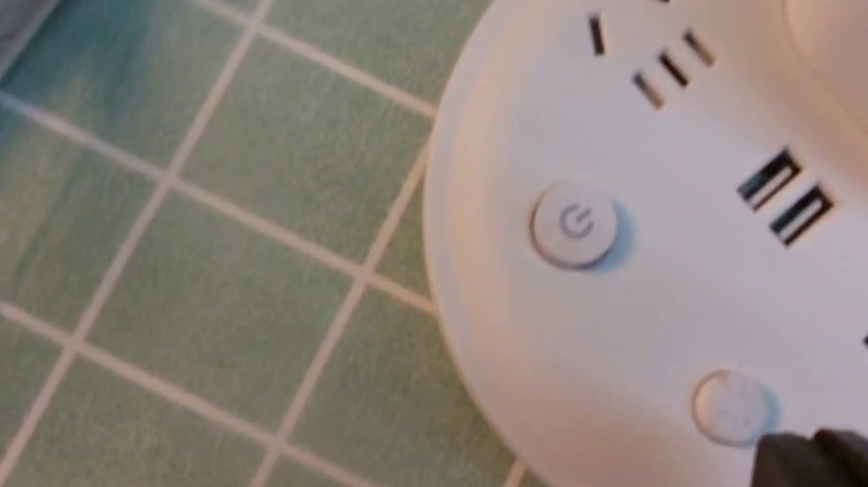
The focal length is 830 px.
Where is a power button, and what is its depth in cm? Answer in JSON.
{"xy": [576, 221], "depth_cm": 14.8}
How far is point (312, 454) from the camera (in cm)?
17.0
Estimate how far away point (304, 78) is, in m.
0.180
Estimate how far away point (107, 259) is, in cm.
17.3
